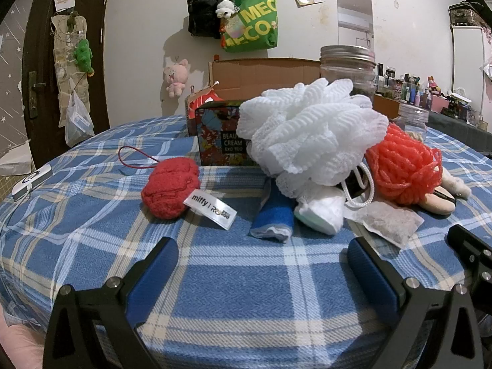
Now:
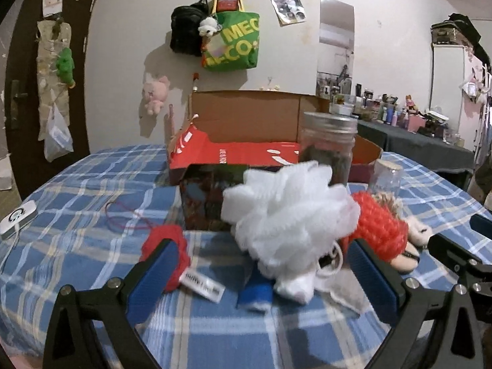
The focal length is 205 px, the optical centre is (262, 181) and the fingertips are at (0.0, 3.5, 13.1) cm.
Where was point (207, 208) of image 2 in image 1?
[224, 139]
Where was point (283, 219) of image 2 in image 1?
[304, 118]
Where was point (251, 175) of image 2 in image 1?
[270, 92]
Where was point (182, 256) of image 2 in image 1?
[191, 177]
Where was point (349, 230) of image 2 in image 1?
[378, 139]
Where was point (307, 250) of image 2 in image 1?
[333, 154]
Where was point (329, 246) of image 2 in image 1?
[358, 159]
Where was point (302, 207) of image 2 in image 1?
[324, 106]
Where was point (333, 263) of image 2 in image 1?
[363, 195]
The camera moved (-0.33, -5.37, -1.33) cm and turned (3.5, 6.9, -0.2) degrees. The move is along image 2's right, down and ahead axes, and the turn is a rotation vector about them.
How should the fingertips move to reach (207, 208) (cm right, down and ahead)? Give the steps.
In image 1: (224, 139)
Lens distortion: small
Without the rotation = (224, 139) rotated by (-3.5, -6.9, 0.2) degrees = (198, 151)
Shift in y = 151 - 208 = -57 px
Pixels from centre = 151 - 181 = -30 px
Depth = (focal length · move down - pixels from centre · move ahead) / shift = (205 · (-5.37) - (-30) · (-1.33)) / (-57) = (-1100.85 - 39.9) / (-57) = -1140.75 / (-57) = 20.0 cm
Right of the camera = (x - centre x) · depth / focal length = (207 - 262) · 20.0 / 205 = -5.4 cm
Down from the camera = (y - centre y) · depth / focal length = (208 - 181) · 20.0 / 205 = 2.6 cm
Offset = (right, down, depth) - fingertips = (-5.4, 2.6, 20.0) - (0.0, 3.5, 13.1) = (-5.4, -0.9, 6.9) cm
Between the fingers? no
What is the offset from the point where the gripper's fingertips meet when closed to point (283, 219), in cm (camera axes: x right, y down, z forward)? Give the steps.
In image 1: (304, 118)
Lens distortion: small
Without the rotation = (304, 118) rotated by (-3.5, -6.9, 0.2) degrees = (278, 133)
Shift in y = 133 - 219 = -86 px
Pixels from centre = 133 - 181 = -48 px
Depth = (focal length · move down - pixels from centre · move ahead) / shift = (205 · (-5.37) - (-48) · (-1.33)) / (-86) = (-1100.85 - 63.84) / (-86) = -1164.69 / (-86) = 13.5 cm
Right of the camera = (x - centre x) · depth / focal length = (283 - 262) · 13.5 / 205 = 1.4 cm
Down from the camera = (y - centre y) · depth / focal length = (219 - 181) · 13.5 / 205 = 2.5 cm
Offset = (right, down, depth) - fingertips = (1.4, 2.5, 13.5) - (0.0, 3.5, 13.1) = (1.4, -1.0, 0.4) cm
Between the fingers? maybe
